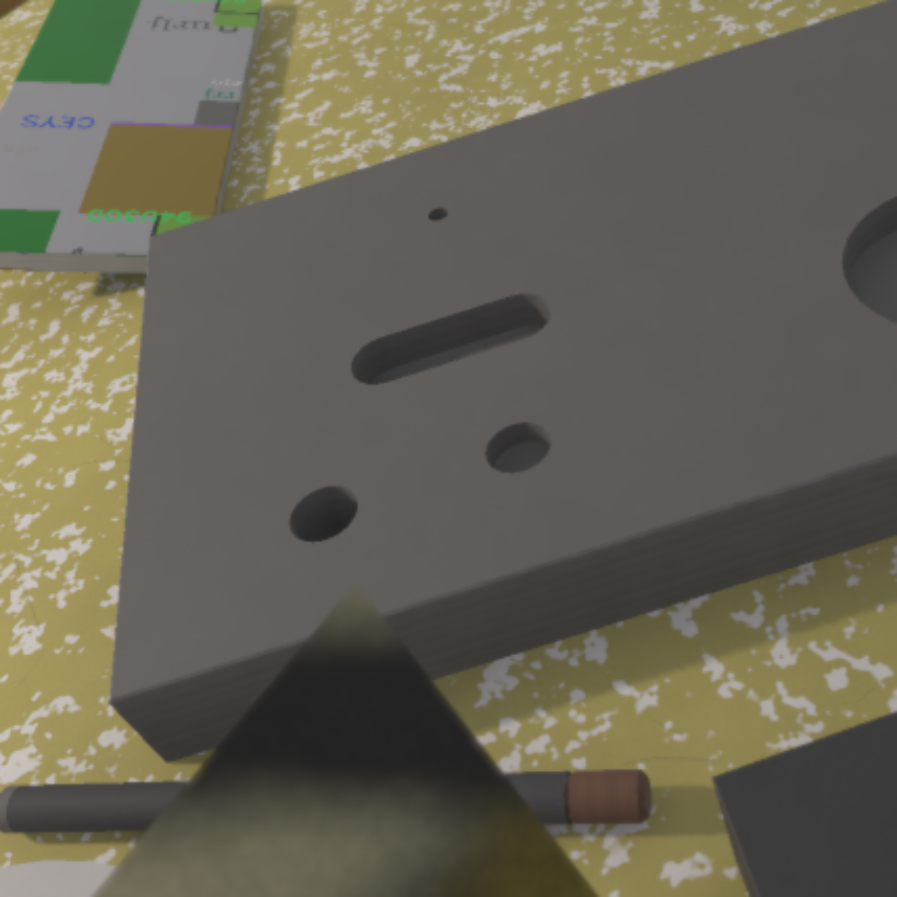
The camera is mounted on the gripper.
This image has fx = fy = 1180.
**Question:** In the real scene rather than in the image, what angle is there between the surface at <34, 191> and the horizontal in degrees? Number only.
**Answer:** 18

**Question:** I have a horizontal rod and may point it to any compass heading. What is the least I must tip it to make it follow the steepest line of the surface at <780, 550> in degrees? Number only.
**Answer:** 90

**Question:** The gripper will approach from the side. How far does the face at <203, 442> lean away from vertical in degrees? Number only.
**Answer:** 90

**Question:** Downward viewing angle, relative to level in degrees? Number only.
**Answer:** 44

